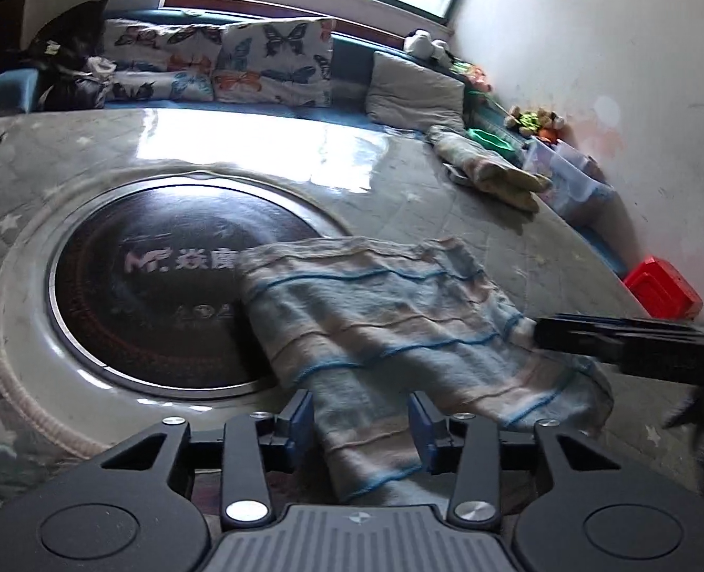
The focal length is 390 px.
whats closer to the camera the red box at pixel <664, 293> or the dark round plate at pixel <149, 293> dark round plate
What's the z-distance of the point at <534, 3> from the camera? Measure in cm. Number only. 185.1
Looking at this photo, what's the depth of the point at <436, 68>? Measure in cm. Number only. 206.8
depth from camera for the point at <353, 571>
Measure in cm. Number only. 4.6
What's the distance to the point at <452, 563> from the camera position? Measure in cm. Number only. 4.6
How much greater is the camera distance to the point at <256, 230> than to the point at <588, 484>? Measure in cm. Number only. 27.7
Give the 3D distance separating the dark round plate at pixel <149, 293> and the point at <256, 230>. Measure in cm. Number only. 11.7
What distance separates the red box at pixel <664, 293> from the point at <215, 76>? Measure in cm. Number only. 209.6
